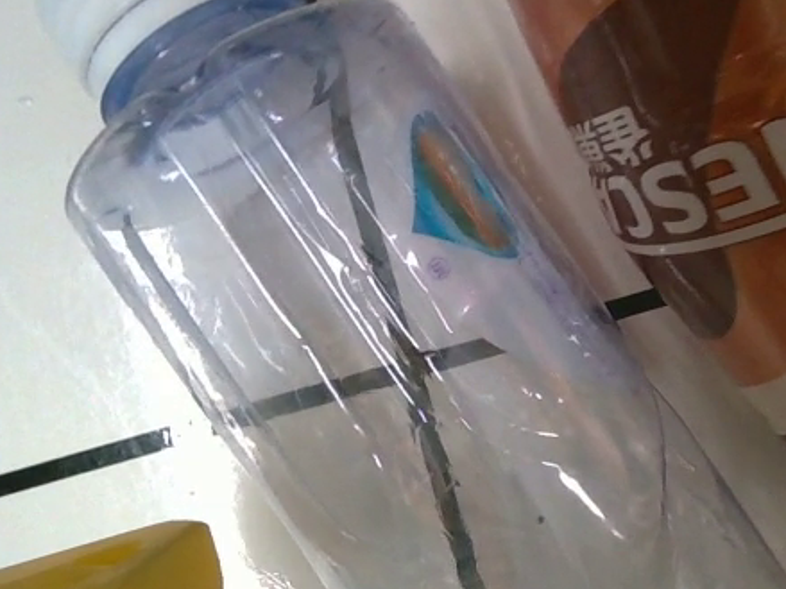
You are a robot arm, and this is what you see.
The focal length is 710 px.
The depth of the brown bottle at x=765, y=47 is 75mm.
The up/down offset of the brown bottle at x=765, y=47 from the tool axis, in the tool frame, is 62mm up.
The brown bottle at x=765, y=47 lies to the gripper's right.
